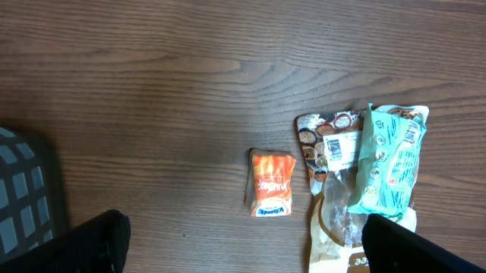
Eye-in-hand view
1. sideways offset the barcode near (412, 130) vs gripper
Right: 18.7cm
2. In which direction and by how much should the end effector translate sideways to align with the teal snack bag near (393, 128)?
Right: 16.1cm
3. What advance is still needed to bring the fingertips level with the teal snack bag?
About 16.9cm
4. Robot self-check: advance 32cm in gripper direction; still short of the barcode near (412, 130)? Write 1 for yes and 0 for no.
0
